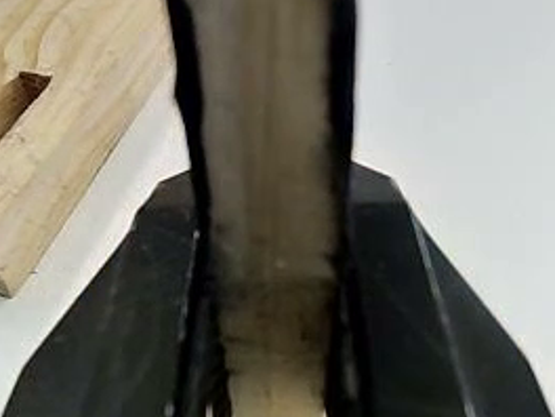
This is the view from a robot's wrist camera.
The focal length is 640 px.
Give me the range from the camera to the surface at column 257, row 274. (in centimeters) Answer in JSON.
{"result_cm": 6}

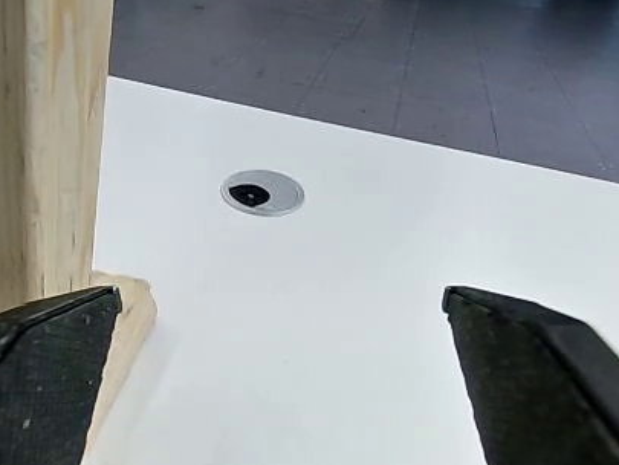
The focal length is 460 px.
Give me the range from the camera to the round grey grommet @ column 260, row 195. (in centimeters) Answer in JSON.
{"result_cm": 33}

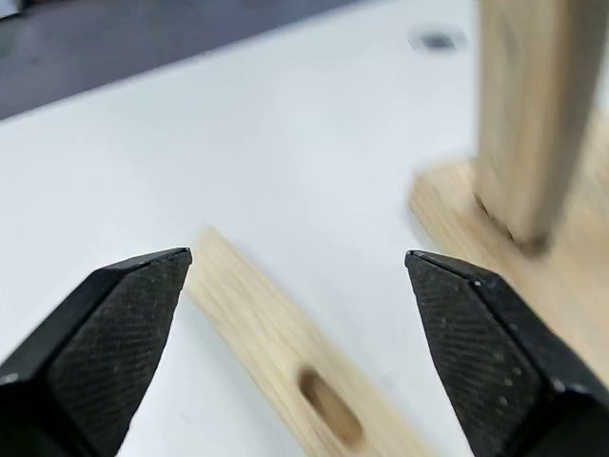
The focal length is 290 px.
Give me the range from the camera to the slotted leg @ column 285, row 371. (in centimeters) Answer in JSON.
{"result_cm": 14}

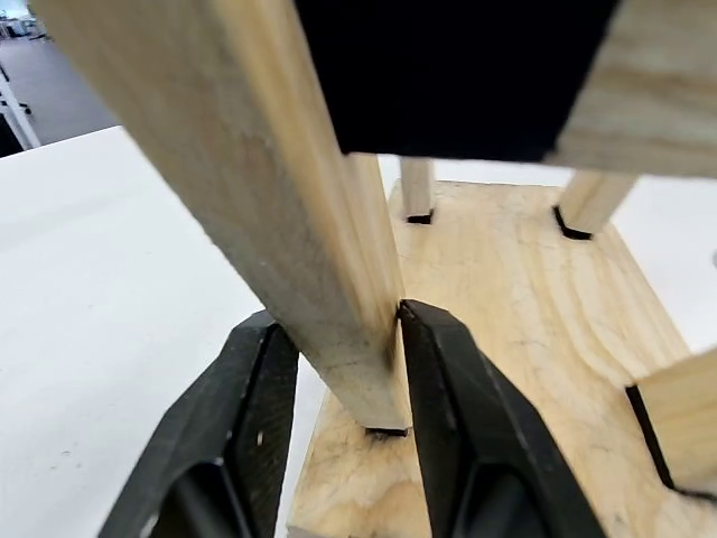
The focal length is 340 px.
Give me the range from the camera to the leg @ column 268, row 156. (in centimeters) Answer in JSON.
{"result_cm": 5}

